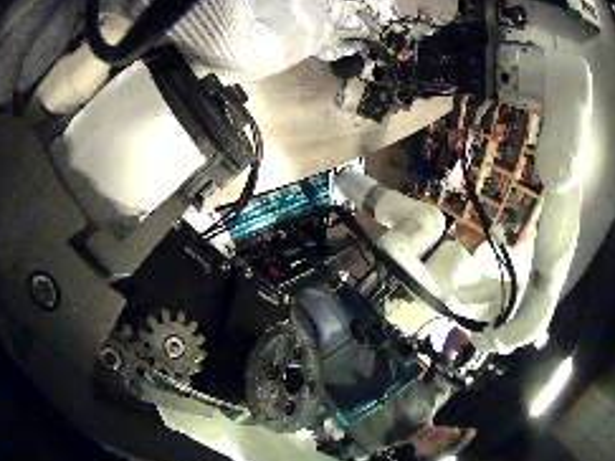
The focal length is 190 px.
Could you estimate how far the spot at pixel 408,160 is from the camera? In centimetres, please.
Roughly 208 cm.
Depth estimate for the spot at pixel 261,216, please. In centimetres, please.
Its depth is about 52 cm.
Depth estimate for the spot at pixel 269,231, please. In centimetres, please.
About 57 cm.
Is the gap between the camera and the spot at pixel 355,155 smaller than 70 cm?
yes
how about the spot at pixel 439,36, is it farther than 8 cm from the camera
yes
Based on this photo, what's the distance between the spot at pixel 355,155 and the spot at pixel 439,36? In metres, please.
I get 0.32 m.
